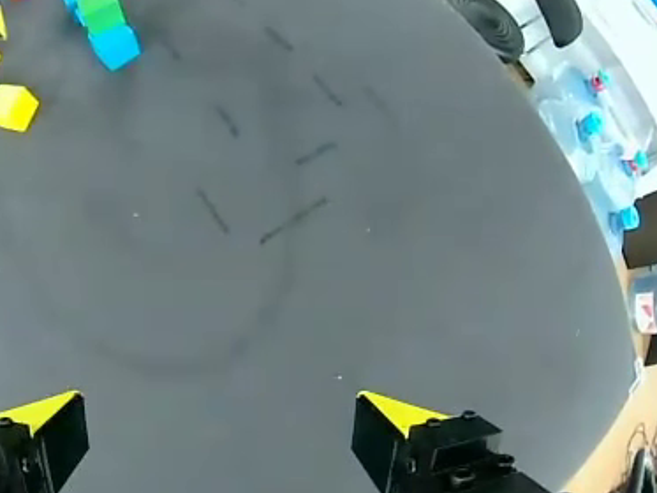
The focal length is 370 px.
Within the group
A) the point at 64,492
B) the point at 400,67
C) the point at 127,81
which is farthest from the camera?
the point at 400,67

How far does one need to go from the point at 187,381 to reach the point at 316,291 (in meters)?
0.104

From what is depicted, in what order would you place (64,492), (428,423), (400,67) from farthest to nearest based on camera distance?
(400,67)
(64,492)
(428,423)

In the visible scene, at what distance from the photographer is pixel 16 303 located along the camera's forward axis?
0.197 metres

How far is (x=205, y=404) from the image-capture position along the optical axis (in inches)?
8.54

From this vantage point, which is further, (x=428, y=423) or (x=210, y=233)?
(x=210, y=233)

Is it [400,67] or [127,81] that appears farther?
[400,67]

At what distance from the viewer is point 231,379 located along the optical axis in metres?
0.224

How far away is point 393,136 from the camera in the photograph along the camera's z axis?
0.929 ft

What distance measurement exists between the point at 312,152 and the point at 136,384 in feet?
0.669

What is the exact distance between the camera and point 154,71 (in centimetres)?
25.5

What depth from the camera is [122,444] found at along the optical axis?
0.198m

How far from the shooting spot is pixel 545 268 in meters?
0.295

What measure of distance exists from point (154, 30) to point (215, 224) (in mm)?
193

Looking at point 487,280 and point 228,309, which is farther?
point 487,280

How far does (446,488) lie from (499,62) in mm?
398

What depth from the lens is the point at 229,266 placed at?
238 millimetres

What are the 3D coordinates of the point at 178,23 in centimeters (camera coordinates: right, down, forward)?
(-11.8, -20.2, 26.8)

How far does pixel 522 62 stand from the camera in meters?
1.080

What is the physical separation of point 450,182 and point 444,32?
17.2 cm

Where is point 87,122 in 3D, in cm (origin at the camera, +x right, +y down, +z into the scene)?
(-18.1, -10.2, 23.5)

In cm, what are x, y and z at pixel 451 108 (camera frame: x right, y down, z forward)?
(11.5, -12.0, 30.3)

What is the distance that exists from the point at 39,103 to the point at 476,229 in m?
0.378
